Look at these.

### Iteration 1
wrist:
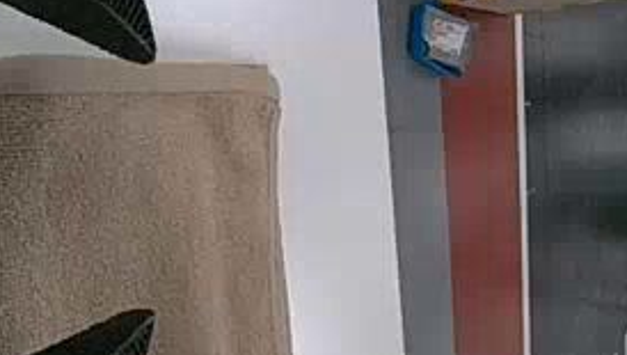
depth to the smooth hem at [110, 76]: 24.3 centimetres

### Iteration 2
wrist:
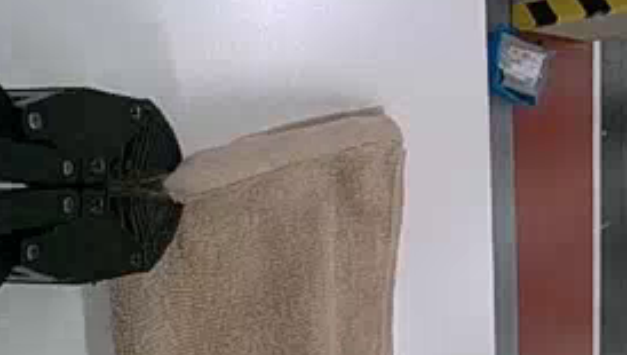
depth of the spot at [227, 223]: 23.2 centimetres

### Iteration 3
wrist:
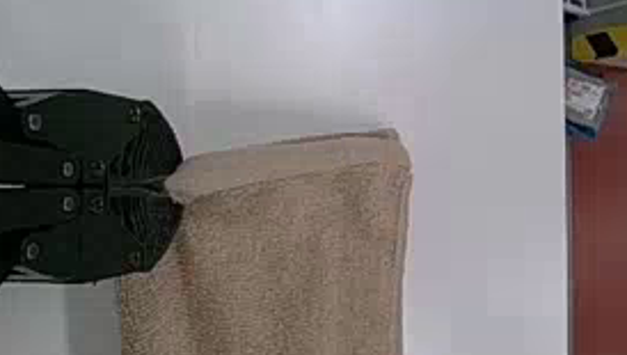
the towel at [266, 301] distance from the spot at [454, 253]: 13.9 centimetres
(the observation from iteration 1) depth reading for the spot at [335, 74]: 35.2 centimetres
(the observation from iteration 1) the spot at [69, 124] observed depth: 23.1 centimetres

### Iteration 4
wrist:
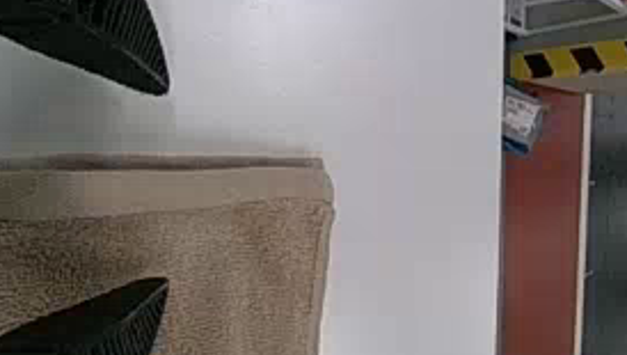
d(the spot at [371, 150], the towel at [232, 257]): 10.6 centimetres

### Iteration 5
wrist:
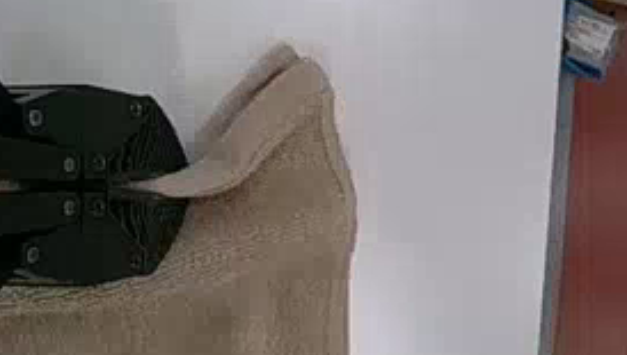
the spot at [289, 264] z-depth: 24.6 centimetres
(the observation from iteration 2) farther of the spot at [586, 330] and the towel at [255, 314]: the spot at [586, 330]

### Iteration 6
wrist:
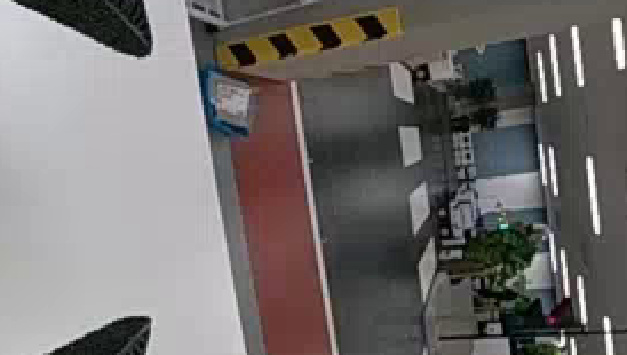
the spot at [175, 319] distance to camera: 40.0 centimetres
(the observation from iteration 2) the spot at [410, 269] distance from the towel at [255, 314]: 12.0 centimetres
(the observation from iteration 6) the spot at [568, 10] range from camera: 199.5 centimetres
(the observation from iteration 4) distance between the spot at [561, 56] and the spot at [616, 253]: 182.8 centimetres
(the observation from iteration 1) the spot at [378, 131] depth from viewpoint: 39.0 centimetres
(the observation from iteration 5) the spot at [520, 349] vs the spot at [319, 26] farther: the spot at [520, 349]
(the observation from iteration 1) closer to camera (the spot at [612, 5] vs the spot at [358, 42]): the spot at [358, 42]
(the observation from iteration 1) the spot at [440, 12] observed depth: 183.9 centimetres
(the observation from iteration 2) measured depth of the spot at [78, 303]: 20.2 centimetres
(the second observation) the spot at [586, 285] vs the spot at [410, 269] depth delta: 230.3 centimetres
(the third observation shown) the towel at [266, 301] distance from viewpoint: 25.3 centimetres
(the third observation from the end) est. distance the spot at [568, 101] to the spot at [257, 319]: 263.0 centimetres
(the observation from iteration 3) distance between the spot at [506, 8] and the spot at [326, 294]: 23.9 centimetres
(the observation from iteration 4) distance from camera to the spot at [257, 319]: 24.2 centimetres
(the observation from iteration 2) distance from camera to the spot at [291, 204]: 25.3 centimetres
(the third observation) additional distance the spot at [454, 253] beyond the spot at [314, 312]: 5.8 centimetres
